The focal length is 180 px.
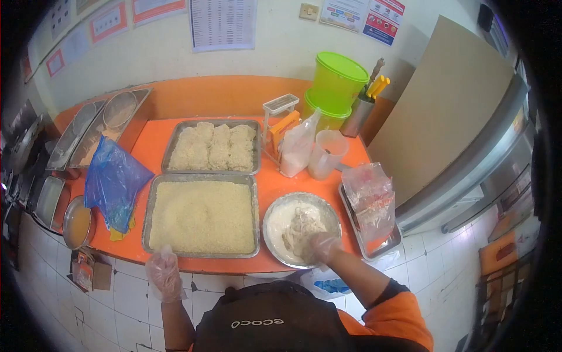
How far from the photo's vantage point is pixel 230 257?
1.512 feet

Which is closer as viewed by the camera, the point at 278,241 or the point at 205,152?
the point at 278,241

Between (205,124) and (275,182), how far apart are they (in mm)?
398

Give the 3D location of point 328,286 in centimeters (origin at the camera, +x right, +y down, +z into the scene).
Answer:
(35.6, 67.3, 90.2)

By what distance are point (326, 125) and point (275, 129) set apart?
0.859ft

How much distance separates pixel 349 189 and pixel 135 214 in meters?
0.748

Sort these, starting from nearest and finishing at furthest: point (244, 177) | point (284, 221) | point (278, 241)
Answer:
1. point (278, 241)
2. point (284, 221)
3. point (244, 177)

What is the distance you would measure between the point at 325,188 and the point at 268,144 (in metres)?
0.272

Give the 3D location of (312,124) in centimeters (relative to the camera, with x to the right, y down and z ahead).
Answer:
(13.2, -15.6, 53.3)

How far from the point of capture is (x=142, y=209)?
0.530 meters

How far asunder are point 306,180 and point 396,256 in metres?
0.621

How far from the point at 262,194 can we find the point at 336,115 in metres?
0.411

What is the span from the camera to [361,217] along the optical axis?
511mm

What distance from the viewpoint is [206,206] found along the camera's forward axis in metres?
0.530

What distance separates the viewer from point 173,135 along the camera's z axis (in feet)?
2.242

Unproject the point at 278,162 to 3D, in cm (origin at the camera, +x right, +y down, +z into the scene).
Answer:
(3.4, -5.0, 69.6)

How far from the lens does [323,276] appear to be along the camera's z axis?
25.56 inches

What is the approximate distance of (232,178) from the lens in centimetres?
61.4

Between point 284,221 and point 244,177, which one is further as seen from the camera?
point 244,177

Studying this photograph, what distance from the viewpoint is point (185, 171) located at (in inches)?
23.28

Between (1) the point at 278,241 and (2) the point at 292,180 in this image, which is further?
(2) the point at 292,180

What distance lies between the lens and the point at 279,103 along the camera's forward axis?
582 millimetres

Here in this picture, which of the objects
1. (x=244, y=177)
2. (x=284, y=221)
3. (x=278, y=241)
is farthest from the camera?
(x=244, y=177)
